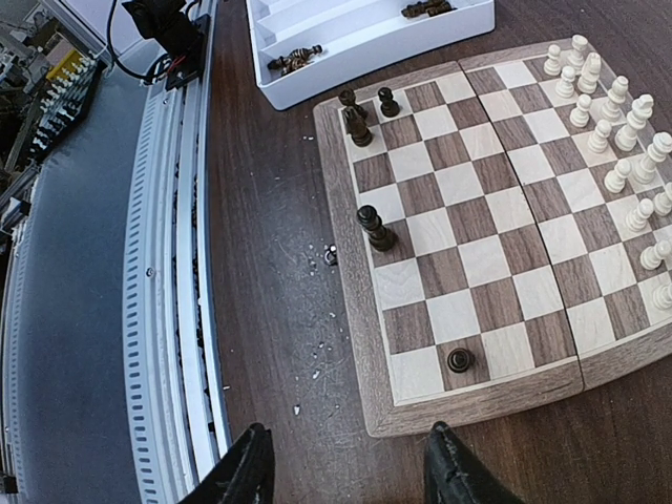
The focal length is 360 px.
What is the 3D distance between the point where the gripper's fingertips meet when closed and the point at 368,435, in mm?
161

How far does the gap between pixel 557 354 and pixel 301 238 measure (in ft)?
0.710

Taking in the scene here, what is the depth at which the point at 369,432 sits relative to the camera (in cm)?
20.9

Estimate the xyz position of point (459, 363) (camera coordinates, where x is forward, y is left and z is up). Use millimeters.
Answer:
(202, -72, -70)

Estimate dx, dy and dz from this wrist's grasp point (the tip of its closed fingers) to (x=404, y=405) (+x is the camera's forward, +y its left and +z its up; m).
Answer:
(0.116, -0.038, -0.044)

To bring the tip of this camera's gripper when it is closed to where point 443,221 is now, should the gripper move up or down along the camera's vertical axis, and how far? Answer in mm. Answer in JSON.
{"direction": "up", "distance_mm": 74}

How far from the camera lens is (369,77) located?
0.346 metres

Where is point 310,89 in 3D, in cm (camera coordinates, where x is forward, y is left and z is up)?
(35.1, 3.3, 16.9)

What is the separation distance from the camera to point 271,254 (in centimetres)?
30.8

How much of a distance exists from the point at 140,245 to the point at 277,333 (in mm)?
215

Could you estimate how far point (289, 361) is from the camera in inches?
10.62

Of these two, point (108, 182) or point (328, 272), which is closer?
point (328, 272)

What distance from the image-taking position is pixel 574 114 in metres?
0.224

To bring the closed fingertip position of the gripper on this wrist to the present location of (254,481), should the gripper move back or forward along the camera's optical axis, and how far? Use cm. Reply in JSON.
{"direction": "back", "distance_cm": 1.9}

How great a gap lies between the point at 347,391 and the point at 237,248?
0.535ft

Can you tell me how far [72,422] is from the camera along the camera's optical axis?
1.053 ft

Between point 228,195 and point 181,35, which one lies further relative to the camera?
point 181,35

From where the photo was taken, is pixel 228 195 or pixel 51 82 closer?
pixel 228 195

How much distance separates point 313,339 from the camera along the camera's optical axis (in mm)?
270

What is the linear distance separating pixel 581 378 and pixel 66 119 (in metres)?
0.923

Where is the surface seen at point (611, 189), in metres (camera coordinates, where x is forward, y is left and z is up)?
(0.203, -0.194, 0.043)

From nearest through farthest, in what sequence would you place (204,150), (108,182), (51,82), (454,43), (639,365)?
1. (639,365)
2. (454,43)
3. (204,150)
4. (108,182)
5. (51,82)

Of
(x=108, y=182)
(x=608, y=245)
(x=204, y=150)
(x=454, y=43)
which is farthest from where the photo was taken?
(x=108, y=182)

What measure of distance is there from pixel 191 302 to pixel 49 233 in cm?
39.5

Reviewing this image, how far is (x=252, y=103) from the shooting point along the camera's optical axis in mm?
392

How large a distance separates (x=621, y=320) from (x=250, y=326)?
0.924 feet

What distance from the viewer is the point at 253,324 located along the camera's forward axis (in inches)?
11.45
